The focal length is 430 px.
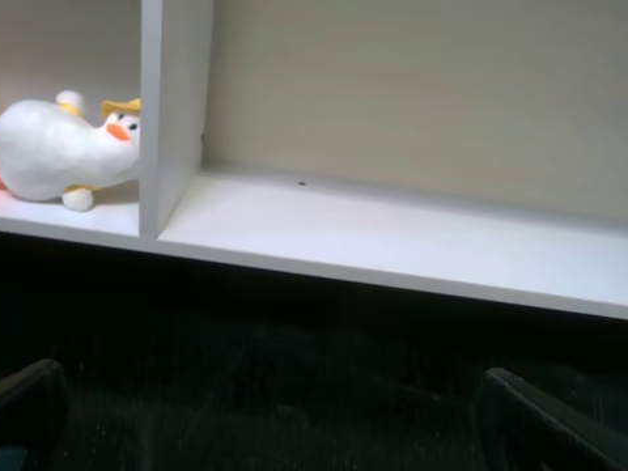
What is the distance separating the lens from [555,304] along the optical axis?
0.311 metres

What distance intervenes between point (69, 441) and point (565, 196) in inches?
21.43

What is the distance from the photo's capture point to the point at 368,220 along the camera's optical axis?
15.93 inches

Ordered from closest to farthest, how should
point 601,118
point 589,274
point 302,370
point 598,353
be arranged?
point 302,370
point 589,274
point 598,353
point 601,118

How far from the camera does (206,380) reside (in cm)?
31.1

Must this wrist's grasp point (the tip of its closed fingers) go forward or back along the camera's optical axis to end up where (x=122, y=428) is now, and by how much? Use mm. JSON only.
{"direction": "forward", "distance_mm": 165}

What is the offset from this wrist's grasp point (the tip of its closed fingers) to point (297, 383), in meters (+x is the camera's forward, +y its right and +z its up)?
(0.227, -0.003, -0.082)

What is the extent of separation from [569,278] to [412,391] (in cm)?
15.4

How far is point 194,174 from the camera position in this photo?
42.9 centimetres

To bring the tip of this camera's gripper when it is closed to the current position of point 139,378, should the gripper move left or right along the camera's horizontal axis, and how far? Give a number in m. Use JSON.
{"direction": "left", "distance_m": 0.118}

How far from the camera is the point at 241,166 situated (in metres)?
0.484

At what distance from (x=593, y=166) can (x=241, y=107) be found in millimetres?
395

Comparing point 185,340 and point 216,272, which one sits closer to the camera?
point 185,340

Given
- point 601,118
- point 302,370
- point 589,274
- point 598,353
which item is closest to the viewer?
point 302,370

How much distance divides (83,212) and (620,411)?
0.453 m

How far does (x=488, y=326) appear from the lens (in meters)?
0.437

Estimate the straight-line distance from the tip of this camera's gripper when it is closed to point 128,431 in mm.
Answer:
218

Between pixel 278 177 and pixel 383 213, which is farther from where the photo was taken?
pixel 278 177

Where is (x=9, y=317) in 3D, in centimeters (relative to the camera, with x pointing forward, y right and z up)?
(33.1, -25.4, -6.8)

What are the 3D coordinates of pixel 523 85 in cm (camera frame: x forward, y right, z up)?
(46.4, 21.4, 15.4)

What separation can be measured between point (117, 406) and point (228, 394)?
76 mm

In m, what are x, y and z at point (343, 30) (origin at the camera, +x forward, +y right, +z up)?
(0.428, 0.028, 0.202)

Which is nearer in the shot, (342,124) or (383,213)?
(383,213)

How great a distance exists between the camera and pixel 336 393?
0.326 meters

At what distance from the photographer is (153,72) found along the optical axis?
248 millimetres

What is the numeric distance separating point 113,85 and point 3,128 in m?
0.134

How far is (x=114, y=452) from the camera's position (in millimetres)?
248
